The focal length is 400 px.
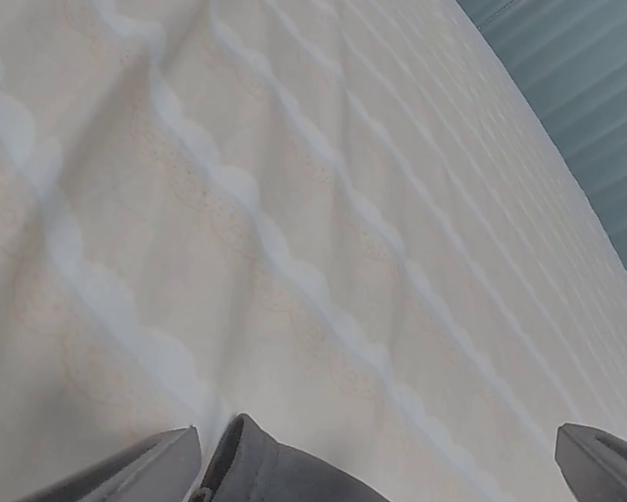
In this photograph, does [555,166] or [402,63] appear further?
[555,166]

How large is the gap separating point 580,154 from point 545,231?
1071mm

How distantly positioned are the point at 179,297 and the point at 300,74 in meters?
0.179

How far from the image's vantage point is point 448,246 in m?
0.293

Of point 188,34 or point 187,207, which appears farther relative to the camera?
point 188,34

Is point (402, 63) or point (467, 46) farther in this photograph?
point (467, 46)

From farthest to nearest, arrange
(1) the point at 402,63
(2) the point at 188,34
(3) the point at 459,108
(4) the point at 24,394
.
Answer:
(3) the point at 459,108
(1) the point at 402,63
(2) the point at 188,34
(4) the point at 24,394

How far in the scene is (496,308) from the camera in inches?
12.09

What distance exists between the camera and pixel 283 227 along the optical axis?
191 millimetres

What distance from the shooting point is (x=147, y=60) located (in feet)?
0.561

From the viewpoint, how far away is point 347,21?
1.160ft

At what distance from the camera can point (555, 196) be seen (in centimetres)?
68.5

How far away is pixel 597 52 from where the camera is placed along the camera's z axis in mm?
1073

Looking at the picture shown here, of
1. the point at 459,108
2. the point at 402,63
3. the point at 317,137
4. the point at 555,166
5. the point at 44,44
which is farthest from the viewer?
the point at 555,166

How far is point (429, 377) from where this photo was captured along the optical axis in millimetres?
216

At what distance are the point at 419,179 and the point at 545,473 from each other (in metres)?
0.258

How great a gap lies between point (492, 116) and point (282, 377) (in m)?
0.602

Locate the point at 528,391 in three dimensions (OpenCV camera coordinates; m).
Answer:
(0.172, 0.117, 0.286)

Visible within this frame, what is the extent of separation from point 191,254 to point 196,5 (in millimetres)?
156

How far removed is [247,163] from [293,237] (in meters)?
0.043

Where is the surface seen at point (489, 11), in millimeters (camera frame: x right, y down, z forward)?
(603, -861, 1189)

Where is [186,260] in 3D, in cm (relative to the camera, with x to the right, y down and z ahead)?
(-4.9, 0.4, 15.2)

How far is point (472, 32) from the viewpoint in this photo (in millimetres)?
918
